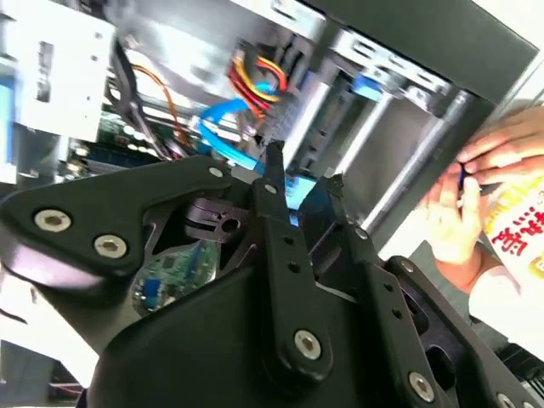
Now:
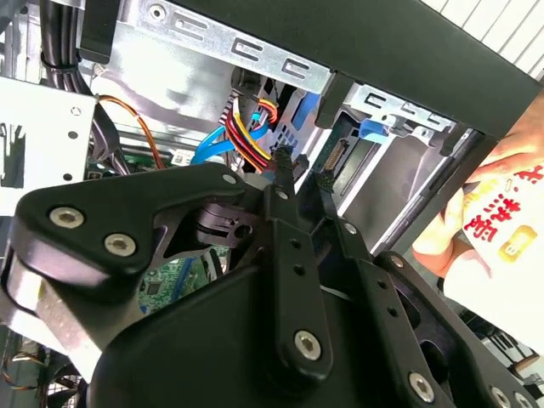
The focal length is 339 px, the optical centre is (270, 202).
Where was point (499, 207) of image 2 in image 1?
[529, 221]
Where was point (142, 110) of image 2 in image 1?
[169, 85]
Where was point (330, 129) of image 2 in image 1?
[325, 84]
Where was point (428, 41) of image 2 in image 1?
out of view
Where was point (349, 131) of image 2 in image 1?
[344, 86]
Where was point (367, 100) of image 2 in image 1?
[354, 47]
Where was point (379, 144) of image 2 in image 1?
[374, 102]
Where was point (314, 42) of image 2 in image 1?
out of view
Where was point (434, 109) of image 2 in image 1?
[423, 63]
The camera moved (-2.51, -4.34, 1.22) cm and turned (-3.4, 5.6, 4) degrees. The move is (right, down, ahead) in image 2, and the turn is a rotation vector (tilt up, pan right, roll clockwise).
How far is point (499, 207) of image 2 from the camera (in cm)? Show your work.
In image 1: (529, 221)
Lens distortion: small
With the camera's turn undone = (529, 221) rotated by (3.4, -5.6, -4) degrees = (480, 184)
Disparity in y = 184 - 207 = -23 px
Pixels from centre = 184 - 202 = -18 px
Depth = (focal length * move down - pixels from centre * move ahead) / disparity = (339 * (-4.34) - (-18) * 1.22) / (-23) = (-1471.26 - (-21.96)) / (-23) = -1449.3 / (-23) = 63.0 cm
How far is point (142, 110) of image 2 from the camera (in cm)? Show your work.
In image 1: (169, 85)
Lens distortion: small
With the camera's turn undone = (169, 85) rotated by (3.4, -5.6, -4) degrees = (120, 66)
Disparity in y = 66 - 110 = -44 px
Pixels from centre = 66 - 202 = -136 px
Depth = (focal length * move down - pixels from centre * move ahead) / disparity = (339 * (-4.34) - (-136) * 1.22) / (-44) = (-1471.26 - (-165.92)) / (-44) = -1305.34 / (-44) = 29.7 cm
